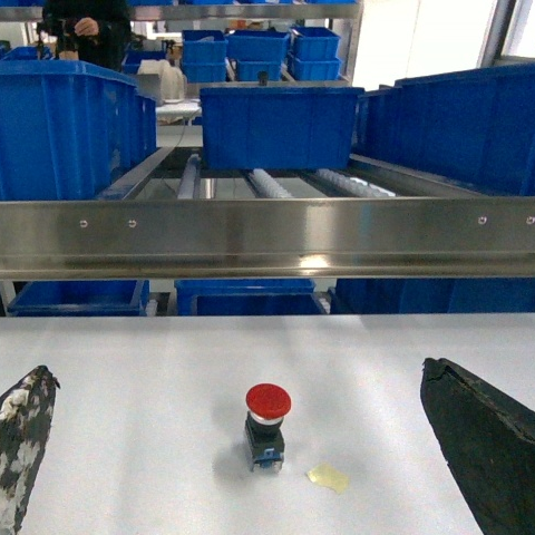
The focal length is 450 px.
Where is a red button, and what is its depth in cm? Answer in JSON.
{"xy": [268, 400], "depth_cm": 38.1}
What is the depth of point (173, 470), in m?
0.403
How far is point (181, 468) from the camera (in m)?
0.405
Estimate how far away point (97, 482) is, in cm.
39.3
